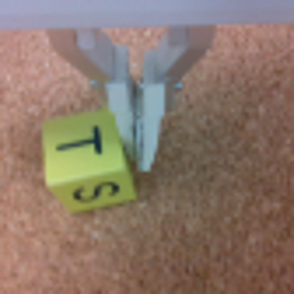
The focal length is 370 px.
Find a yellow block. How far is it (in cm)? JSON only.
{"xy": [85, 166], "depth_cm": 16.0}
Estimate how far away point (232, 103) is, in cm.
21.1
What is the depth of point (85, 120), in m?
0.17
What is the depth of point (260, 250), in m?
0.17
